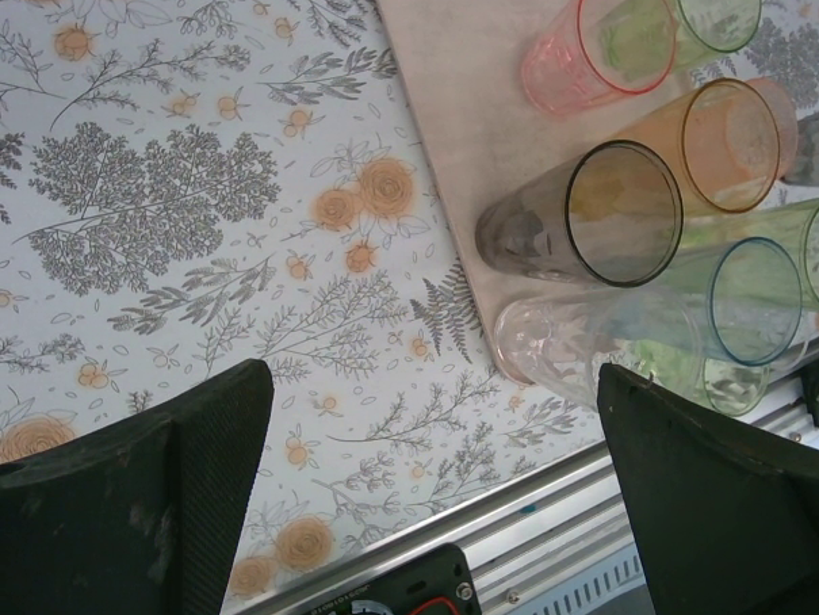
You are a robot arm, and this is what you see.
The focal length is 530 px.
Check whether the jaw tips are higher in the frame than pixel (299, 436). Yes.
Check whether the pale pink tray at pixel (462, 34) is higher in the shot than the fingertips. Yes.
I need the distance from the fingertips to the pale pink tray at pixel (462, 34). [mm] 348 mm away.
